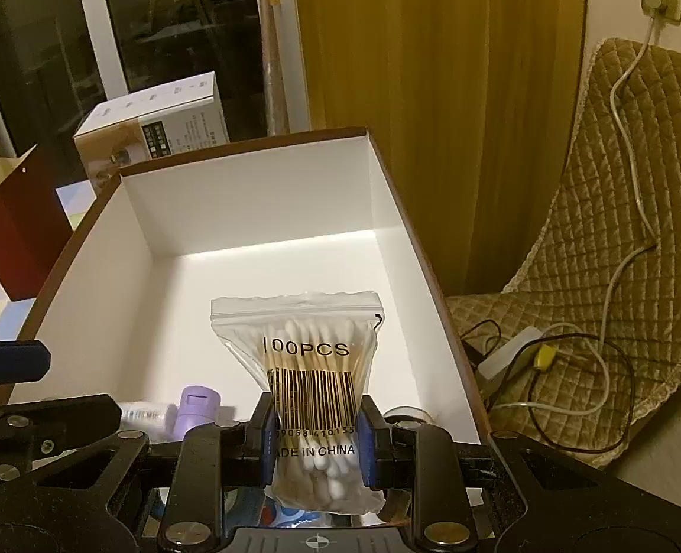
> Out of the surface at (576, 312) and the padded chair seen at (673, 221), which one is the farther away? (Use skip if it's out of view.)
The surface at (576, 312)
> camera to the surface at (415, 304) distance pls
~27.9 centimeters
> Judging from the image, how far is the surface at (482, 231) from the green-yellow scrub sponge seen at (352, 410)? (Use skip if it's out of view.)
skip
